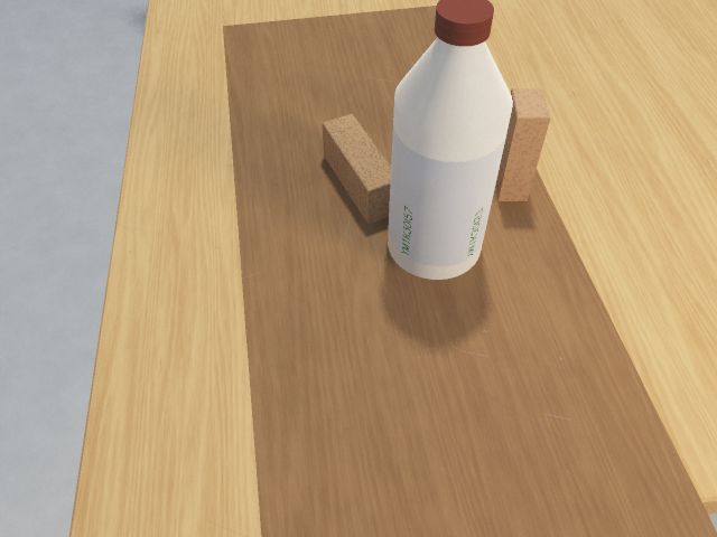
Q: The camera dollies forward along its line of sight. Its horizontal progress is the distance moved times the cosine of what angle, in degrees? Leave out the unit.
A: 51
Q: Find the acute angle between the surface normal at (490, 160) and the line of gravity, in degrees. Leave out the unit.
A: 90
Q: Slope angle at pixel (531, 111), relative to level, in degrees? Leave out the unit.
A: 1
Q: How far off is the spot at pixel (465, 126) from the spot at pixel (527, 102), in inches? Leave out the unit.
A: 4.7
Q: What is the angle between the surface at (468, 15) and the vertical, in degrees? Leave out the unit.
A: 90
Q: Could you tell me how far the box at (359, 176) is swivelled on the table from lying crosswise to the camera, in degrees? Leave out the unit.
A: 65
